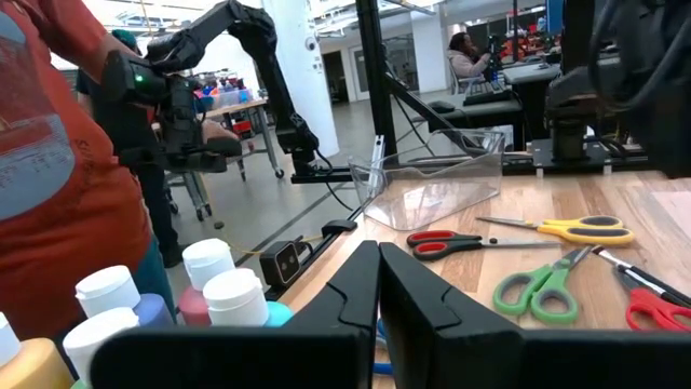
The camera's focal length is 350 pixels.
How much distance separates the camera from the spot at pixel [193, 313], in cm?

About 20.7 cm

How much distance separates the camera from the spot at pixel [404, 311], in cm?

About 7.4 cm

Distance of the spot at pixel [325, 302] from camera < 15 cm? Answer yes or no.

Yes

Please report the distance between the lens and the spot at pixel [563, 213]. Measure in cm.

About 53.0 cm

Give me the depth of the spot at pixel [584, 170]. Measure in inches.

About 25.9 in

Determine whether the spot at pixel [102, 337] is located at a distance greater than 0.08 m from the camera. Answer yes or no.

Yes

